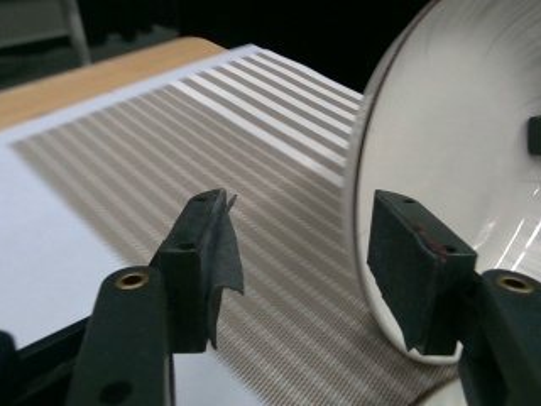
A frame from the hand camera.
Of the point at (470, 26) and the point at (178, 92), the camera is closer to the point at (470, 26).
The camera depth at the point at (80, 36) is 1.432 m.
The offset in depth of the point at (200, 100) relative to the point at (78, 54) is -1.162 m.
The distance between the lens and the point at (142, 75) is 0.392 m.
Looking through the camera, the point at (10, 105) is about 0.330 m away.
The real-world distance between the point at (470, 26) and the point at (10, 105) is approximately 0.369 m.
